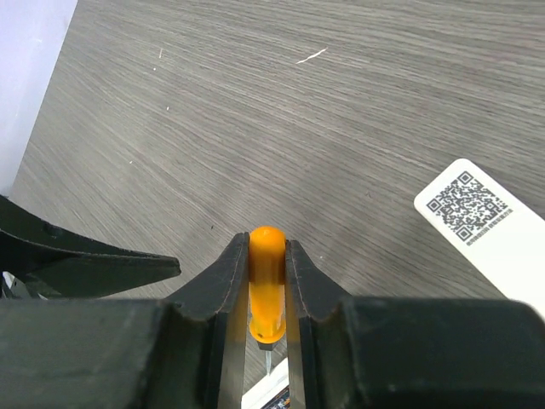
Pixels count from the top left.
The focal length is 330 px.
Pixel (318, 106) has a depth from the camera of 9.4 inches.
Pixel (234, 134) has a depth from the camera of 10.9 inches.
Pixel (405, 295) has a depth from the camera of 7.6 inches.
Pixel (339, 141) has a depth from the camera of 8.9 inches.
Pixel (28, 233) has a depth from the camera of 5.9 inches.
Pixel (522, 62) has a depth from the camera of 6.8 inches.
